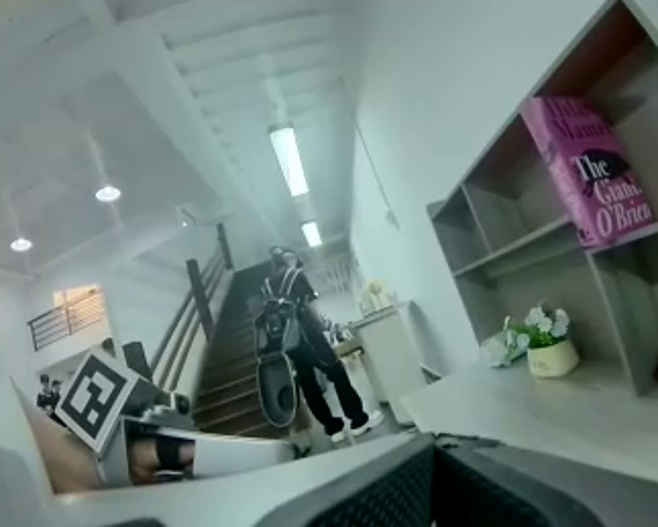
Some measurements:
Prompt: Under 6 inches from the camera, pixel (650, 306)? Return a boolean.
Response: false

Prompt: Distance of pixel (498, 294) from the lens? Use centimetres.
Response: 93 centimetres.

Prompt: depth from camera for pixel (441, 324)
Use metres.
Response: Maybe 1.79 metres.

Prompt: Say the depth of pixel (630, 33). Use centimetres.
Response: It's 24 centimetres away.

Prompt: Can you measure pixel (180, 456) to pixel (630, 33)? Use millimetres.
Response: Around 687 millimetres.

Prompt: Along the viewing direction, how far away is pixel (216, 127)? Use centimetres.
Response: It's about 257 centimetres away.

